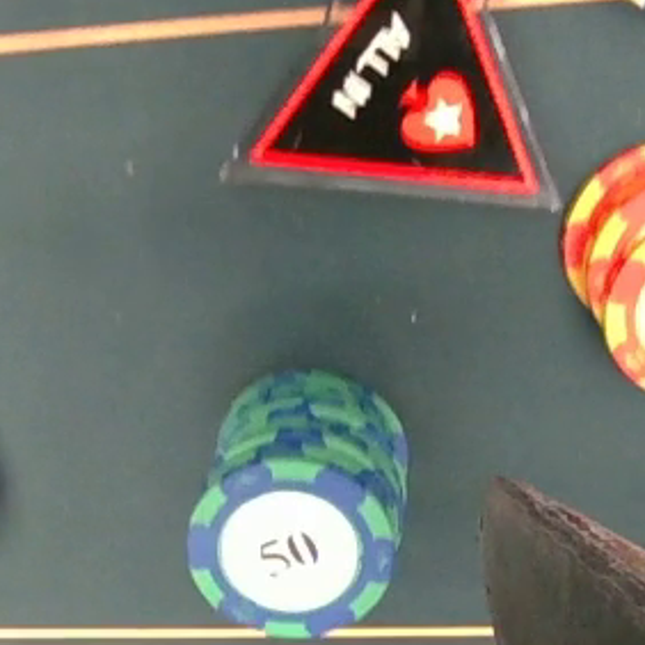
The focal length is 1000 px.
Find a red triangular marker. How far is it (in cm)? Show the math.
Position in the image: (396, 117)
Edge pixels: (336, 27), (545, 167)
Size in pixels = sqrt((545 - 336)^2 + (167 - 27)^2) = 252 px
Actual size: about 5.0 cm
Depth = focal length * actual size / size in pixels = 1000 * 5.0 / 252 = 19.8 cm
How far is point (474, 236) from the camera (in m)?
0.213
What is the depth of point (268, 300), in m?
0.224
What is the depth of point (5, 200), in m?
0.222
